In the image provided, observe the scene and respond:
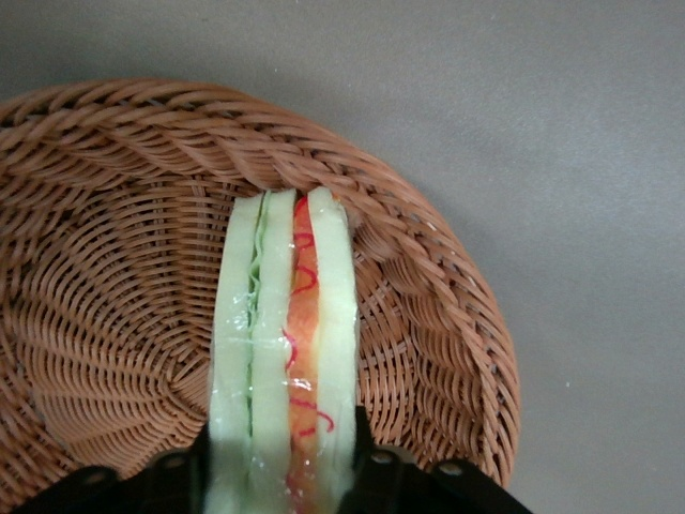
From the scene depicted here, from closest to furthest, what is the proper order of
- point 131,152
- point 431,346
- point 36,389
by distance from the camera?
point 131,152
point 431,346
point 36,389

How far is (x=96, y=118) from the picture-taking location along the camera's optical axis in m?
0.141

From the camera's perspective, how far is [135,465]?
0.760 feet

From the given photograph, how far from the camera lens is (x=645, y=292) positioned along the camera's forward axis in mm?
204

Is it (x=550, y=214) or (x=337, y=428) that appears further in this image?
(x=550, y=214)

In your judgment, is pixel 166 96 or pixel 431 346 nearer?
pixel 166 96

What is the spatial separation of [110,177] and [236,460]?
0.126 m

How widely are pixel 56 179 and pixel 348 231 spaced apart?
122 mm

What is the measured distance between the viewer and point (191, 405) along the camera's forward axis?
0.216 meters

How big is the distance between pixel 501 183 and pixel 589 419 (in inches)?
5.69

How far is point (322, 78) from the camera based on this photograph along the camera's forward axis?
179 mm

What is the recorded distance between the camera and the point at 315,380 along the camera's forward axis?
0.127 metres

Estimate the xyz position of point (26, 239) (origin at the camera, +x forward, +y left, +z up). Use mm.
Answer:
(187, 145, 10)

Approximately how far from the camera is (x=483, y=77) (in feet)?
0.577

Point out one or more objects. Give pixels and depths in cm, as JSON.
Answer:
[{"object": "sandwich", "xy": [284, 353], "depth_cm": 12.9}]

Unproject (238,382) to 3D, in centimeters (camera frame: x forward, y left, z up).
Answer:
(13.1, 3.4, -3.8)

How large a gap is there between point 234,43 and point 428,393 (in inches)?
7.22

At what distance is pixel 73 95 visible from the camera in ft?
0.449
